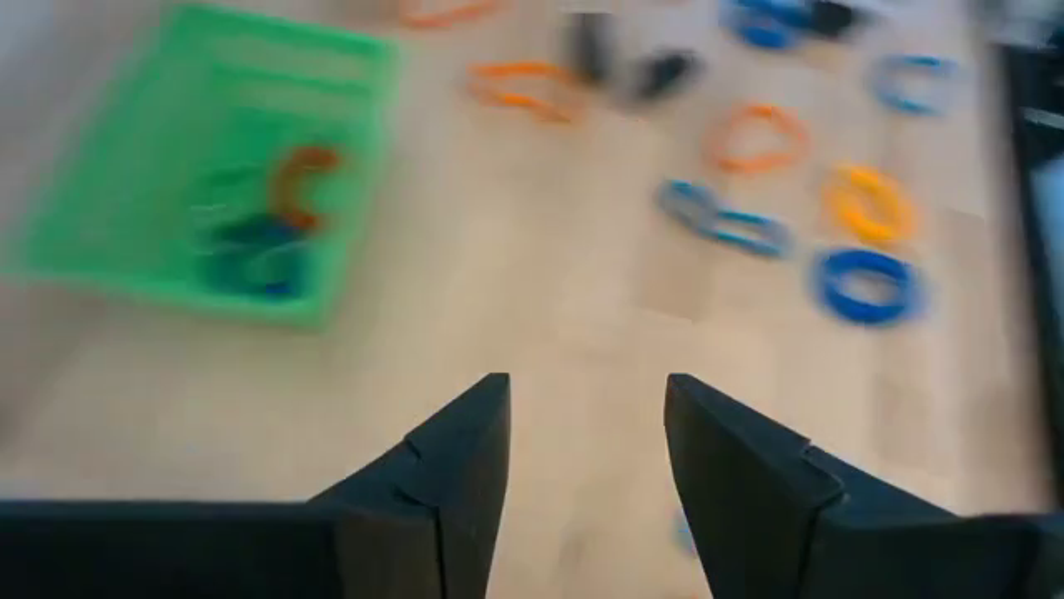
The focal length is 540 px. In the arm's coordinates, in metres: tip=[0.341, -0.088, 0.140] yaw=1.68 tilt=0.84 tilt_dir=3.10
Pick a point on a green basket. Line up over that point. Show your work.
Green basket: at (250, 85)
Where the gripper would land: (508, 501)
Gap right in the picture ≈ -0.149 m
Gap up in the picture ≈ 0.207 m
Picture right, in the arm's axes = (cos(yaw), sin(yaw)) = (cos(1.68), sin(1.68)) = (-0.109, 0.994)
Picture up, in the arm's axes = (-sin(yaw), cos(yaw)) = (-0.994, -0.109)
Move = gap right × picture right + gap up × picture up = -0.149 × (-0.109, 0.994) + 0.207 × (-0.994, -0.109) = (-0.190, -0.171) m
New position = tip + move = (0.341, -0.088) + (-0.190, -0.171) = (0.151, -0.259) m
Length of the move = √((-0.190)² + (-0.171)²) = 0.256 m
Lined up already (within 0.02 m)? 0.256 ≥ 0.02, so no
